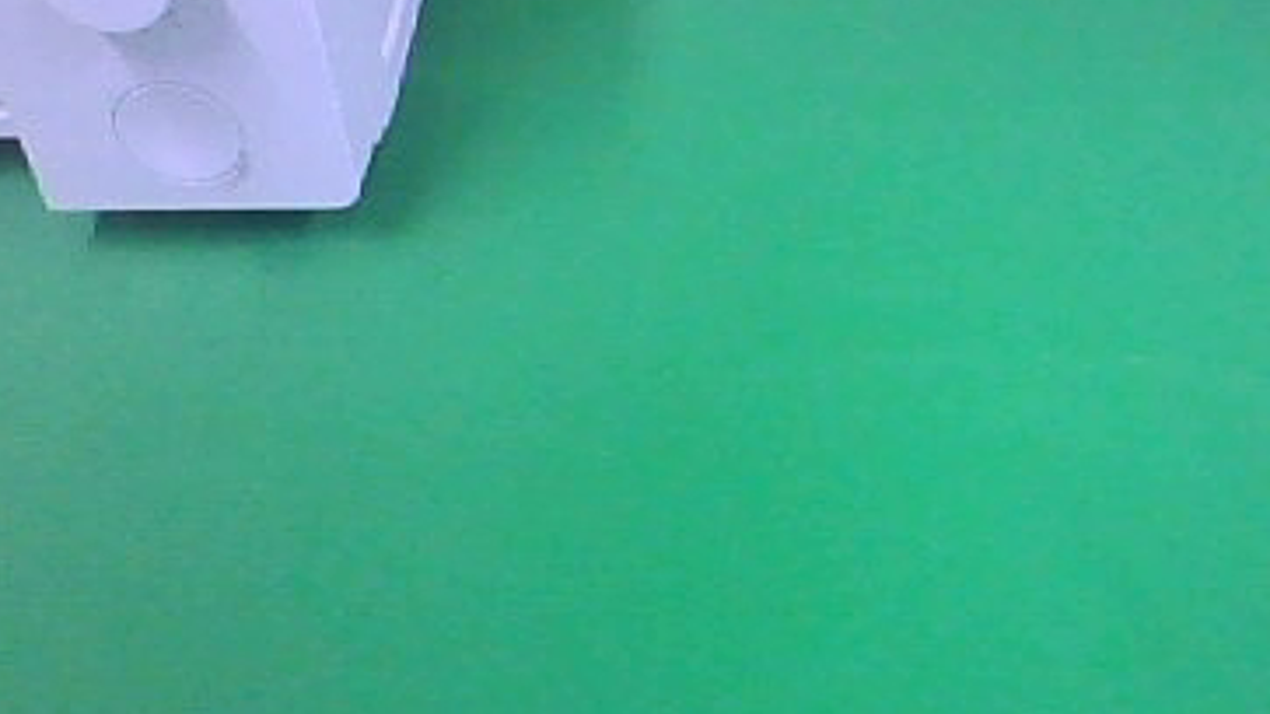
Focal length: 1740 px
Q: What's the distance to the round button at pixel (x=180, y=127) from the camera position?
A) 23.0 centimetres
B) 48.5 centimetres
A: B
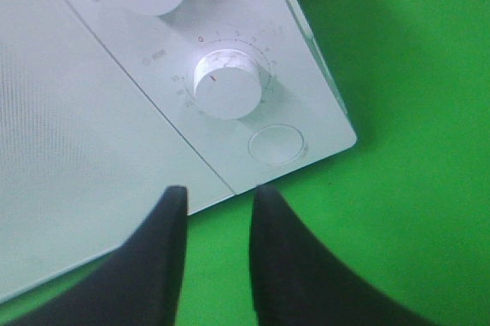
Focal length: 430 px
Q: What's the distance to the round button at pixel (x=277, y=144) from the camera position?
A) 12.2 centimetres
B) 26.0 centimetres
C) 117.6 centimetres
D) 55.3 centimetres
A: B
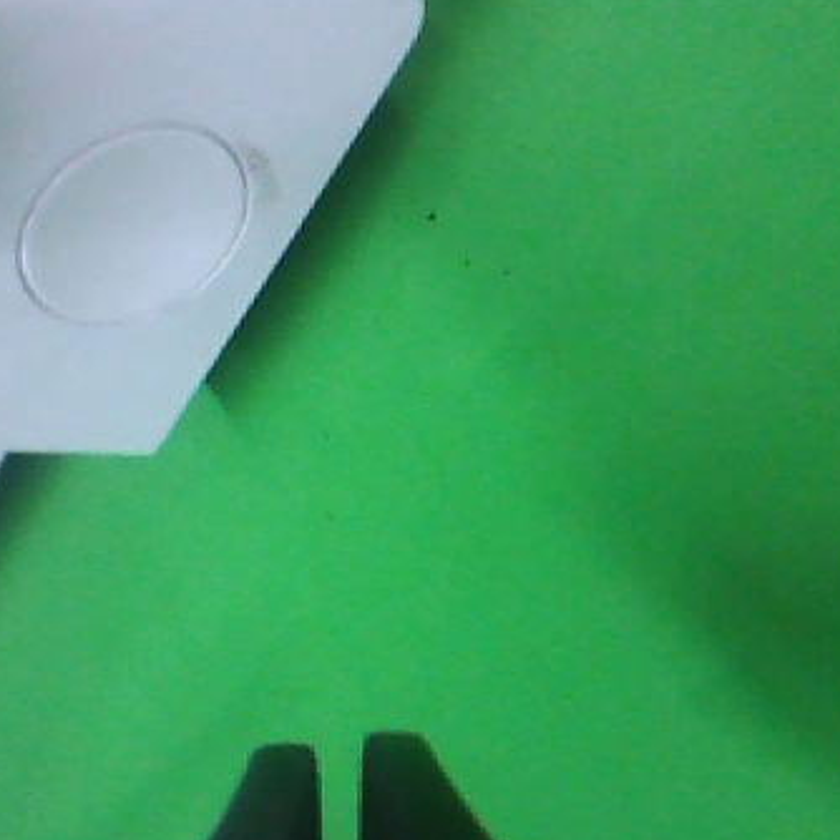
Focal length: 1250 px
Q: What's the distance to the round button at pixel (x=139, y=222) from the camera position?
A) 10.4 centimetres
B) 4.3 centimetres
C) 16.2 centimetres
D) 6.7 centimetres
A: C
